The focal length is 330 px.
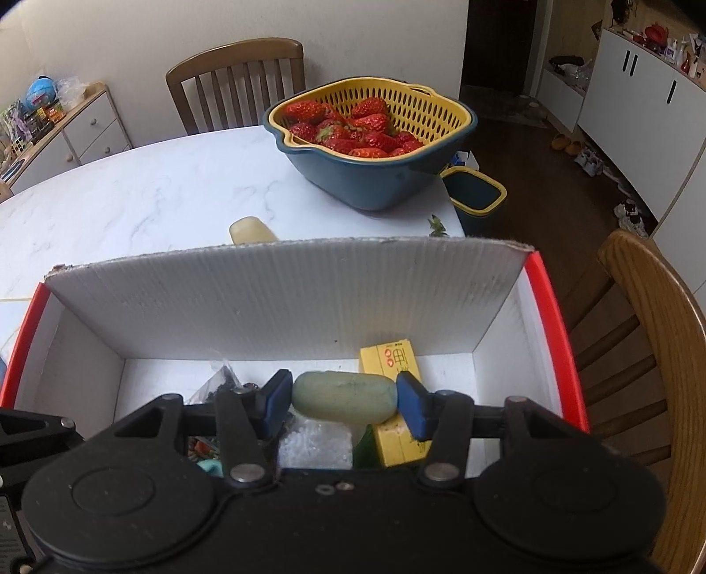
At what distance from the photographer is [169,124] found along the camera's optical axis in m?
1.000

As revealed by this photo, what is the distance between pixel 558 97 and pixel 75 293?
9.306 ft

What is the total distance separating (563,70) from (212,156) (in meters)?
2.653

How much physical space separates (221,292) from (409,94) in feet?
0.992

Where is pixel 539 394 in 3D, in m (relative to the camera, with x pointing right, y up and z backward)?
(0.082, -0.040, -0.119)

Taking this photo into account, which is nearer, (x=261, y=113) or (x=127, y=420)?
(x=127, y=420)

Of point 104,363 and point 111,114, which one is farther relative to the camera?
point 111,114

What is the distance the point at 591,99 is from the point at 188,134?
231.1cm

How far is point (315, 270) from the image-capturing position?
0.485ft

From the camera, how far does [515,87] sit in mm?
2107

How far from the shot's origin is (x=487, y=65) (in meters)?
1.971

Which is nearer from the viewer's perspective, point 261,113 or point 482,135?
point 261,113

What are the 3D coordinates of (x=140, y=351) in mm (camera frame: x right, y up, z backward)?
(-158, -38, -214)

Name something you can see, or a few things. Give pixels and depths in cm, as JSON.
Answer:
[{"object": "white marble table", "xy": [132, 198], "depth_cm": 35.2}, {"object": "yellow packet", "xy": [385, 357], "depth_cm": 18.6}, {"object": "pale green oblong bar", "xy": [344, 395], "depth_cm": 13.8}, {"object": "small blue bin", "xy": [477, 194], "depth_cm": 107.5}]

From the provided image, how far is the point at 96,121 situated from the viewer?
788 mm

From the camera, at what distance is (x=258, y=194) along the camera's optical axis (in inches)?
12.89

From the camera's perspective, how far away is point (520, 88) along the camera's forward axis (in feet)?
6.891

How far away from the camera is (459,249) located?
135 mm
